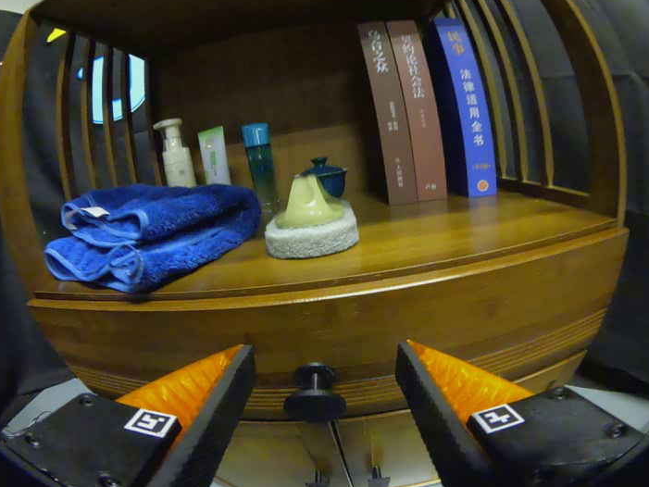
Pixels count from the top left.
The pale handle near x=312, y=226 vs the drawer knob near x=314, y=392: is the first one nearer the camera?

No

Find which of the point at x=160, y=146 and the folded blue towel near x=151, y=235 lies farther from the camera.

The point at x=160, y=146 is further away.

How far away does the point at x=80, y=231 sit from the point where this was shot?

I'd estimate 8.3 inches.

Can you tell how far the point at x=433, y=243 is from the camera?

8.0 inches from the camera.

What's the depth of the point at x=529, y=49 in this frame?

I'd estimate 7.8 inches.

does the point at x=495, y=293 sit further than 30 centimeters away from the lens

No

